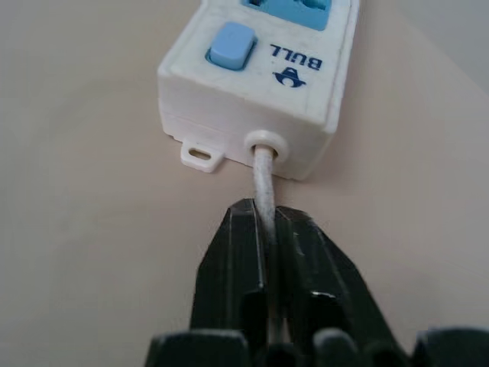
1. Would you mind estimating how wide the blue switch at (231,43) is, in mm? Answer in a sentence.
Side to side, the width of the blue switch at (231,43) is about 13 mm.
